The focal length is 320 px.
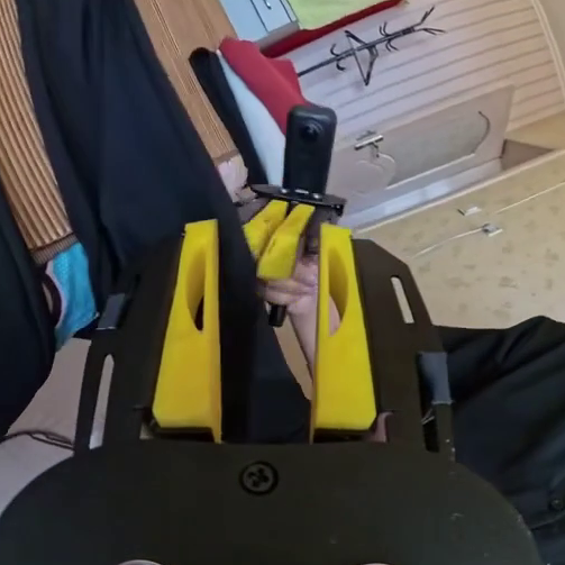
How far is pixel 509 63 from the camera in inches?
70.97

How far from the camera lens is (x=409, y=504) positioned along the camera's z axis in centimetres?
4.8

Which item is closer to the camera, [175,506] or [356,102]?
[175,506]

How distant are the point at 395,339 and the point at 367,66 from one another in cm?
244.9

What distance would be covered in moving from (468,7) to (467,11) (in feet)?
0.142

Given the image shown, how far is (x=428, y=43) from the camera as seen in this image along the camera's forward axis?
1.779 meters

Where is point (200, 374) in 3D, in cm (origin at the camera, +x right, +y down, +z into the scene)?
(-1.9, 2.2, 7.3)

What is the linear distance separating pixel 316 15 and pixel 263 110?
64.20 inches

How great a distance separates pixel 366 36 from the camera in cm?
176.2

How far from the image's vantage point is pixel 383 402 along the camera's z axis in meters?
0.069

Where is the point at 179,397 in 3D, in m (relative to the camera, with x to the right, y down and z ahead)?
(-0.023, 0.027, 0.069)

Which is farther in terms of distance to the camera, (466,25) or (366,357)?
(466,25)

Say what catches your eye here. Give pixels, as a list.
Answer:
- brown ribbed woven mat (10, 97)

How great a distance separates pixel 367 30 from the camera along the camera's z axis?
5.707 feet

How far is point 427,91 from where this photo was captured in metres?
1.991

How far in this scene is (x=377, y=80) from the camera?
6.434 feet

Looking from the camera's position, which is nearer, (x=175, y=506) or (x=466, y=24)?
(x=175, y=506)

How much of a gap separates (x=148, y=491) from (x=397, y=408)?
0.176ft
